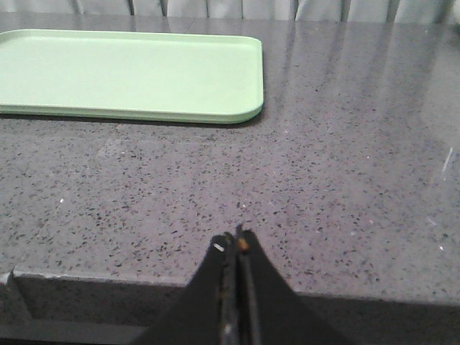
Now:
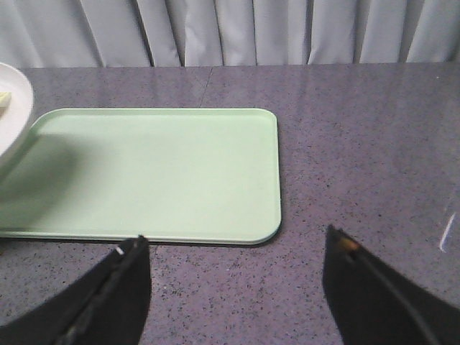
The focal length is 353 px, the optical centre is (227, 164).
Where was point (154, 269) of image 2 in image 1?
[111, 139]
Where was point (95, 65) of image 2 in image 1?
[71, 12]
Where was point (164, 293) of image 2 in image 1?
[121, 157]
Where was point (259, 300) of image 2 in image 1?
[236, 164]
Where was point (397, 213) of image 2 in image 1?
[393, 108]
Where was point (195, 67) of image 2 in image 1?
[177, 17]
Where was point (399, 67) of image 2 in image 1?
[388, 25]
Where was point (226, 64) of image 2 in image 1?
[211, 16]
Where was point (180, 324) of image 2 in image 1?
[137, 180]
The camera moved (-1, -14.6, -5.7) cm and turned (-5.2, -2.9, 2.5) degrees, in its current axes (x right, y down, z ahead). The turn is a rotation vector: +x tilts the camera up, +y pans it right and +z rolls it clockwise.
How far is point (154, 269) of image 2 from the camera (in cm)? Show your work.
Match in image 1: (111, 139)
Lens distortion: small
Without the rotation = (111, 139) rotated by (5.2, 2.9, -2.5) degrees = (128, 112)
Shift in y = 112 - 269 = -157 px
Pixels from centre = 112 - 164 = -52 px
Depth = (focal length * move down - pixels from centre * move ahead) / shift = (353 * (-14.6) - (-52) * (-5.7)) / (-157) = (-5153.8 - 296.4) / (-157) = -5450.2 / (-157) = 34.7 cm
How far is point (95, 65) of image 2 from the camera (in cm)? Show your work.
Match in image 1: (71, 12)
Lens distortion: small
Without the rotation = (71, 12) rotated by (5.2, 2.9, -2.5) degrees = (78, -17)
Shift in y = -17 - 65 = -82 px
Pixels from centre = -17 - 164 = -181 px
Depth = (focal length * move down - pixels from centre * move ahead) / shift = (353 * (-14.6) - (-181) * (-5.7)) / (-82) = (-5153.8 - 1031.7) / (-82) = -6185.5 / (-82) = 75.4 cm
